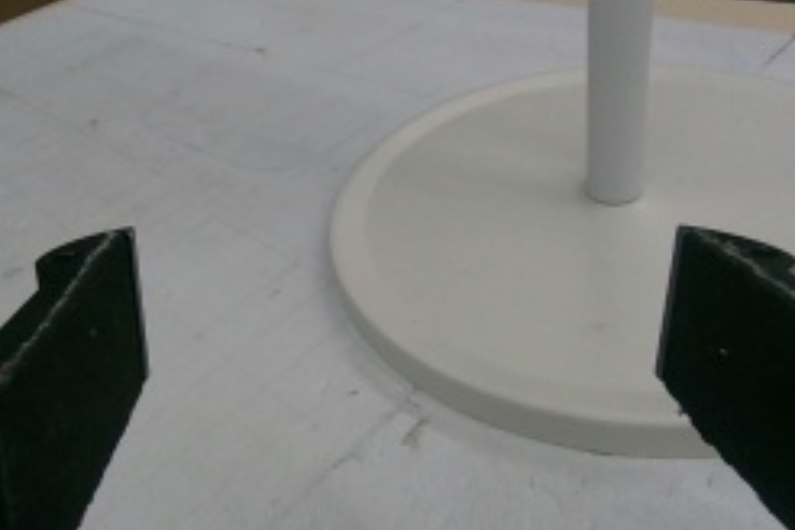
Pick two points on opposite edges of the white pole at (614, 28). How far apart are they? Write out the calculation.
True size ≈ 1.8 cm
Endpoints: (591, 28), (652, 29)
Size in pixels = sqrt((652 - 591)^2 + (29 - 28)^2) = 61 px
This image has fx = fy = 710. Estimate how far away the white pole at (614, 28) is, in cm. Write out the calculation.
Distance from the camera = focal length * true size / size in pixels = 710 * 1.8 / 61 = 21.0 cm
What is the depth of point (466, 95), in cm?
33.1
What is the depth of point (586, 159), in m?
0.245
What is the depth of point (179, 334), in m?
0.251
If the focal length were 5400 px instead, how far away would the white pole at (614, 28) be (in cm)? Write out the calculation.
Distance from the camera = focal length * true size / size in pixels = 5400 * 1.8 / 61 = 159.3 cm
